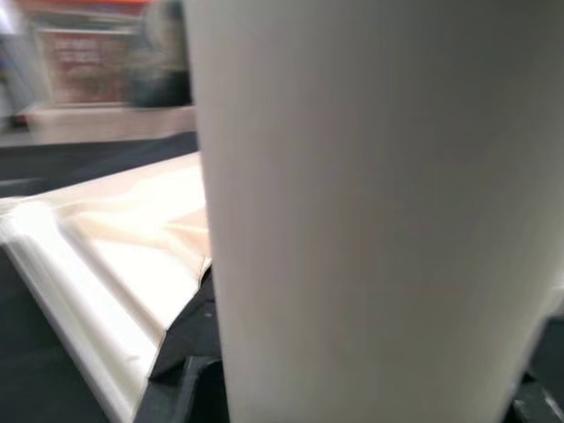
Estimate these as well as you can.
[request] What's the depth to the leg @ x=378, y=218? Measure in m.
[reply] 0.047 meters
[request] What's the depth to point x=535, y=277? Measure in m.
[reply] 0.050 meters
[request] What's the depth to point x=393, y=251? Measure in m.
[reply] 0.048 meters
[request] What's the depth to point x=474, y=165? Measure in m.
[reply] 0.043 meters
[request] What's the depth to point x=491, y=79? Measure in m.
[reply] 0.039 meters
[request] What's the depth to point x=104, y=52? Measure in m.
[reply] 0.936 meters
